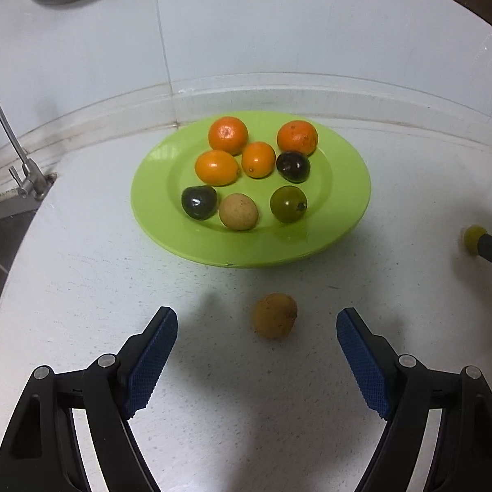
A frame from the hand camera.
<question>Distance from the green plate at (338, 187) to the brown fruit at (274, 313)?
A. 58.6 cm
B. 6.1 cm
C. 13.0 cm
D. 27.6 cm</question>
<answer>C</answer>
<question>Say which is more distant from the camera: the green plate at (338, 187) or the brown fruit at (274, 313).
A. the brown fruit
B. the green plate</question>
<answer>B</answer>
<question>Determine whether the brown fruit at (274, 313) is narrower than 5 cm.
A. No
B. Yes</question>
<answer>B</answer>
